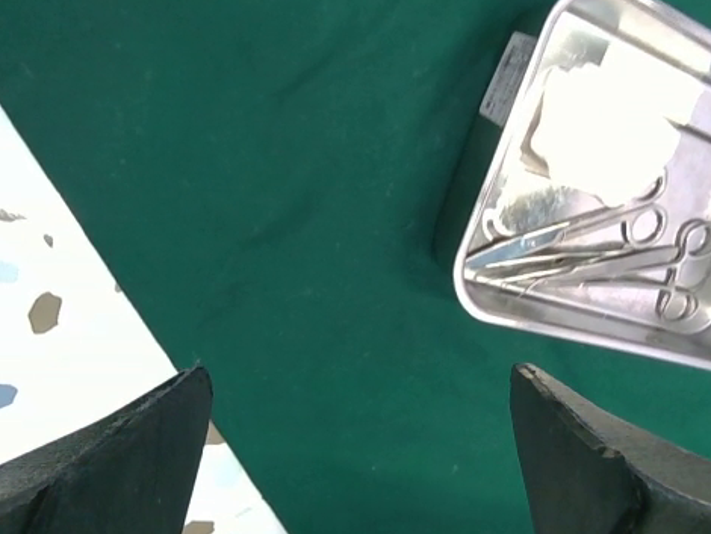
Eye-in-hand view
the point at (601, 307) to the point at (428, 17) dist (centimeters) ... 20
Distance (the point at (214, 197), the point at (248, 345)) (centimeters) ... 8
the point at (428, 17) distance from lens (centimeters) ... 27
distance from camera to the point at (655, 483) (centimeters) ... 7
the point at (601, 307) z-depth (centimeters) ... 35
dist the point at (329, 229) to the point at (655, 483) (centimeters) ... 22
the point at (248, 345) depth from viewpoint (centimeters) ... 30
camera range to the point at (329, 229) (centimeters) ... 29
